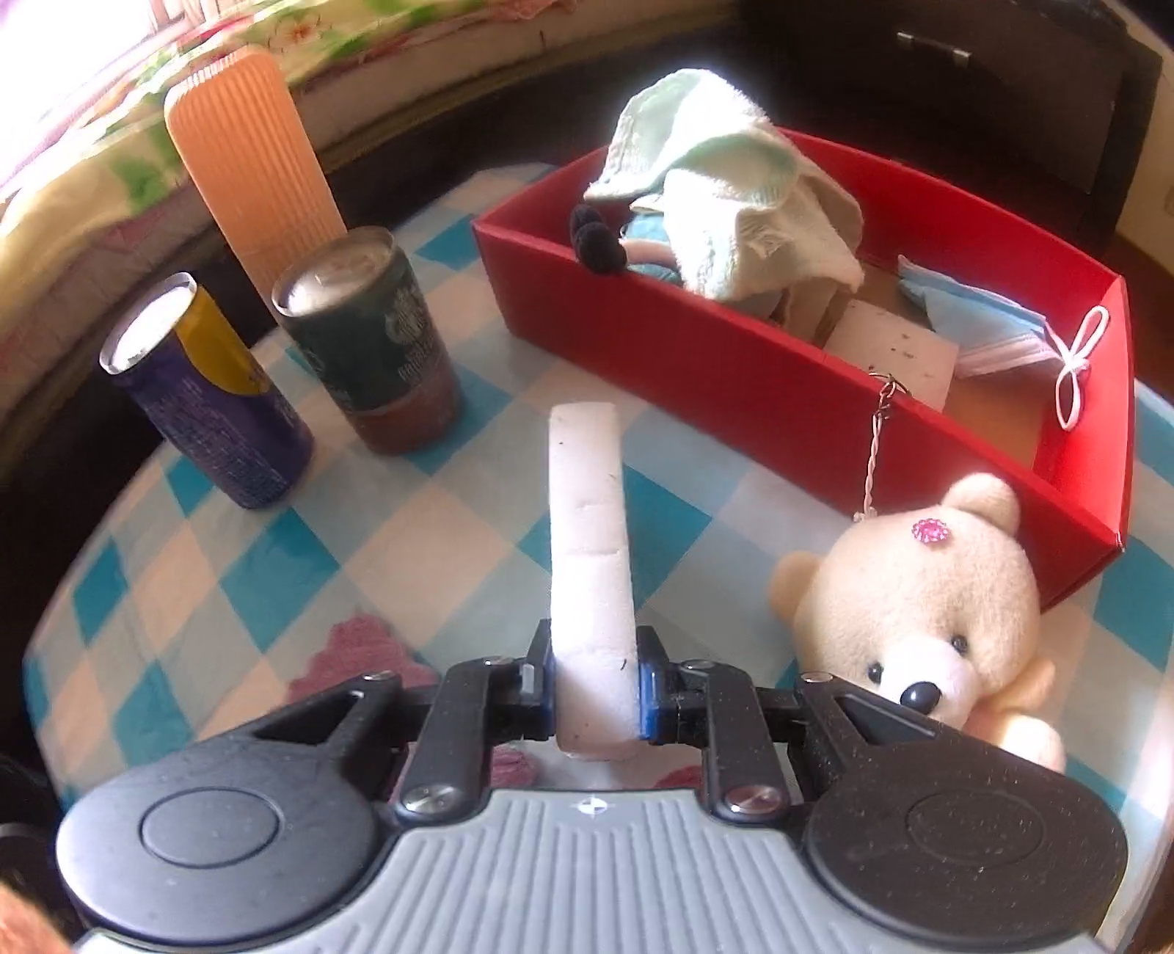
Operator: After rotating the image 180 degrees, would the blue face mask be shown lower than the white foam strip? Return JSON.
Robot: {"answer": "yes"}
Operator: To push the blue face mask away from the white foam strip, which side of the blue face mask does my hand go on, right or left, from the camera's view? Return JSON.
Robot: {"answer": "left"}
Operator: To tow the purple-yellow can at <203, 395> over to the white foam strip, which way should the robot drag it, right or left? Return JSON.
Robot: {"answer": "right"}
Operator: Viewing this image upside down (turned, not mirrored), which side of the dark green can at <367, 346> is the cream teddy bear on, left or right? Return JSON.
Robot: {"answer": "left"}
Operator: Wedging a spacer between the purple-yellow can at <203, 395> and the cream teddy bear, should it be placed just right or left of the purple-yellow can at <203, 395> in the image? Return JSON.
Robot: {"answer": "right"}
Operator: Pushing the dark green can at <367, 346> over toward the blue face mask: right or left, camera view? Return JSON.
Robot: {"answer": "right"}
